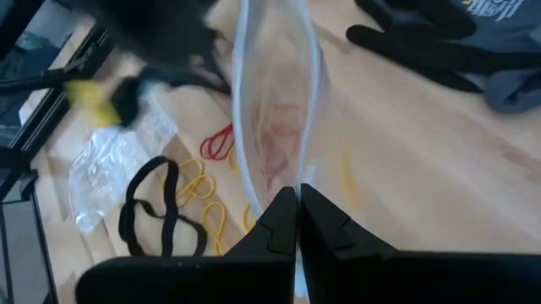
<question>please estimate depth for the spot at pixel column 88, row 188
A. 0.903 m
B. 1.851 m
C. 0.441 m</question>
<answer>C. 0.441 m</answer>
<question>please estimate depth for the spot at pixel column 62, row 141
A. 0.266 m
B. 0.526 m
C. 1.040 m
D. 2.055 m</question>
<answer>B. 0.526 m</answer>
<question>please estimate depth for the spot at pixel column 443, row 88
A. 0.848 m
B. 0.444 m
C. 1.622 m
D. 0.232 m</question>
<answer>D. 0.232 m</answer>
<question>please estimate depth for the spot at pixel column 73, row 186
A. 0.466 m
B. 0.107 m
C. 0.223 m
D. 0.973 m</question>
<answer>A. 0.466 m</answer>
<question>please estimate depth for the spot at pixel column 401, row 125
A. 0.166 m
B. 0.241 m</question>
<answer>B. 0.241 m</answer>
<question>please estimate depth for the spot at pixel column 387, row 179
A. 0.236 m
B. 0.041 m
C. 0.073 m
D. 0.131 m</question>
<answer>A. 0.236 m</answer>
